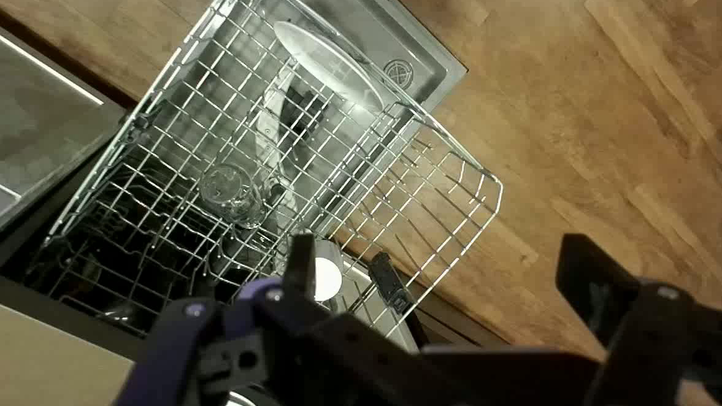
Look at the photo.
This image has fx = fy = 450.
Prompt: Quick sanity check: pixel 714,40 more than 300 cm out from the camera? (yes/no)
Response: no

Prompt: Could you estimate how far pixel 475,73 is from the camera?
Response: Looks like 139.4 cm.

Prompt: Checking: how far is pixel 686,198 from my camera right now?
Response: Around 173.3 cm.

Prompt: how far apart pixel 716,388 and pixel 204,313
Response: Somewhere around 12.9 cm.

